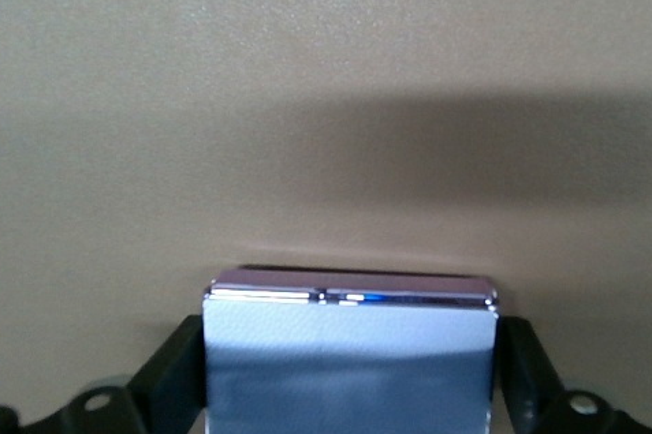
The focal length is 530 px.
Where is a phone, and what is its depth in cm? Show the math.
Position in the image: (338, 369)
Endpoints: (207, 367), (492, 367)
Size in pixels = 492 - 207 = 285 px
Physical size ~ 7.3 cm
Distance from the camera = focal length * physical size / size in pixels = 530 * 7.3 / 285 = 13.6 cm
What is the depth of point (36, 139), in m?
0.145
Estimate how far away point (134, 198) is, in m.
0.146
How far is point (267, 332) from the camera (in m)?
0.133
